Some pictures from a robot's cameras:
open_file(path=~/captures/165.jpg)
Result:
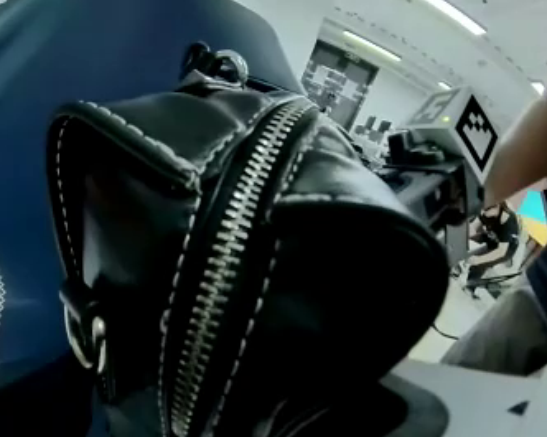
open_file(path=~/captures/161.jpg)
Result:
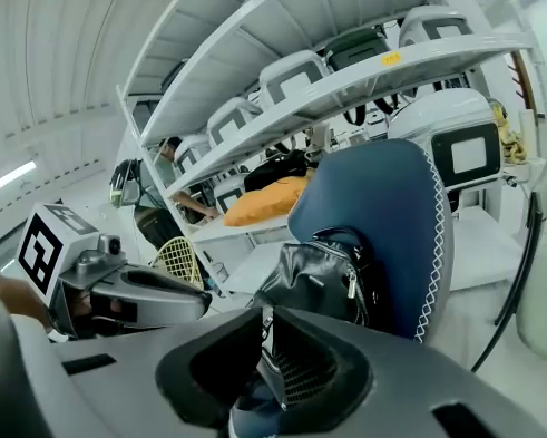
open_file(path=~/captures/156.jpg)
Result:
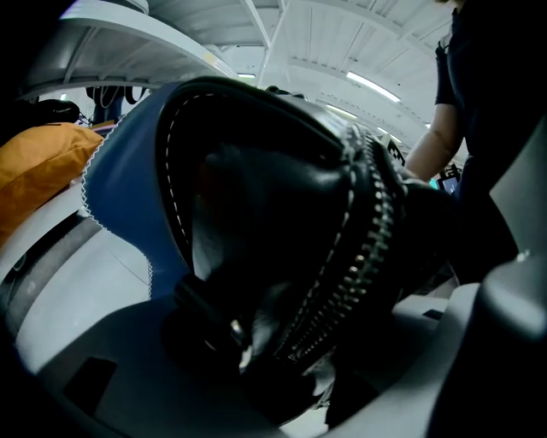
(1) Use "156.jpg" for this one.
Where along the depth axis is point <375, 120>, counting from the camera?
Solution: 127.9 in
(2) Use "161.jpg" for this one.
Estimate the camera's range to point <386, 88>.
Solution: 28.8 in
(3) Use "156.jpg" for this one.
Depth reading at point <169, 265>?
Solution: 10.0 in
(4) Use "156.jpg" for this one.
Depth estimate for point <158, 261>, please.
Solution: 9.3 in
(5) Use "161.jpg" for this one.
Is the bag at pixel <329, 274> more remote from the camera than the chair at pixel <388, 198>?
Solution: yes
